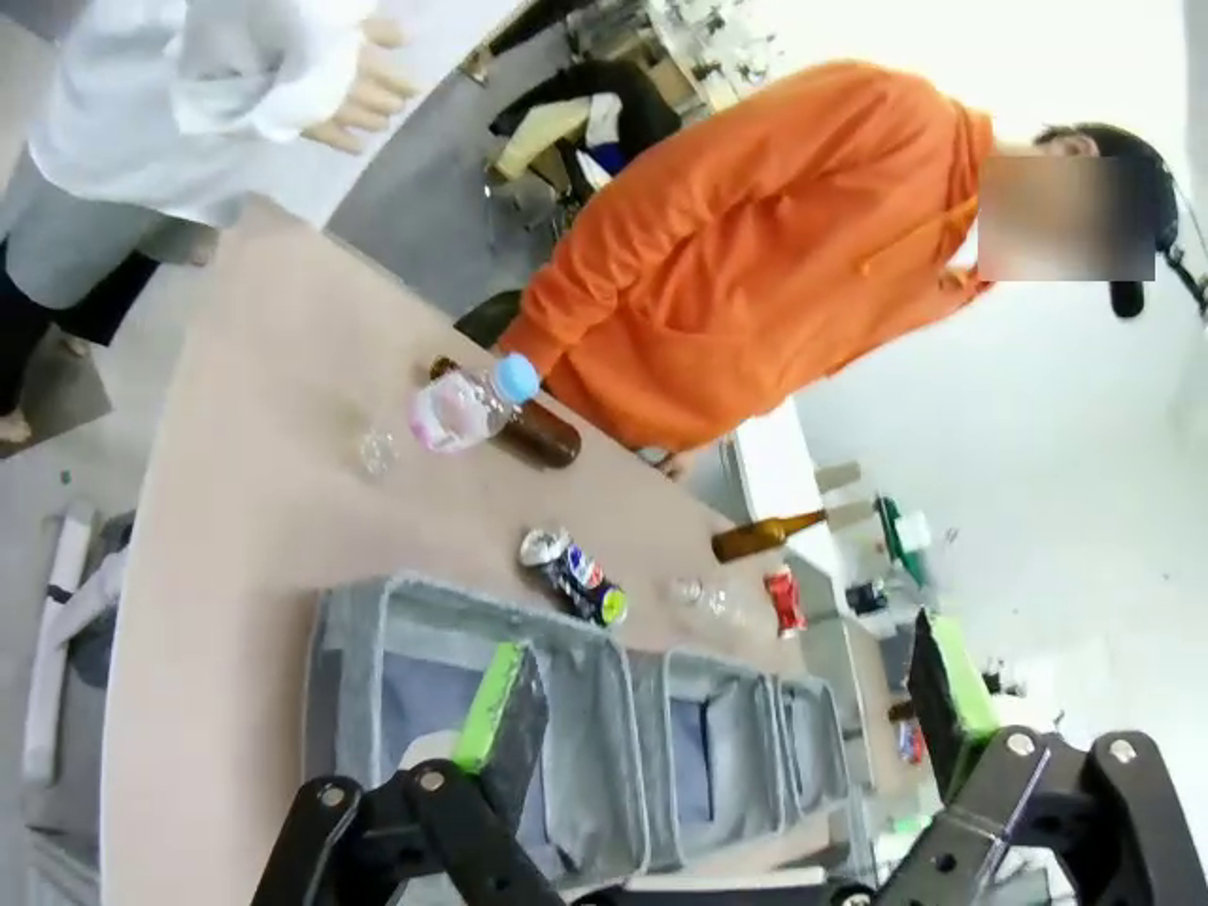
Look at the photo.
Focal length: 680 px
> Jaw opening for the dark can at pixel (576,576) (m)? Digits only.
0.050
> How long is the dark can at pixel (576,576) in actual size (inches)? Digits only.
5.3
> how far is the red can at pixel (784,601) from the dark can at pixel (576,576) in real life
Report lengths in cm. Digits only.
69.3
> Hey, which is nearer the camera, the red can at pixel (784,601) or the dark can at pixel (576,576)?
dark can
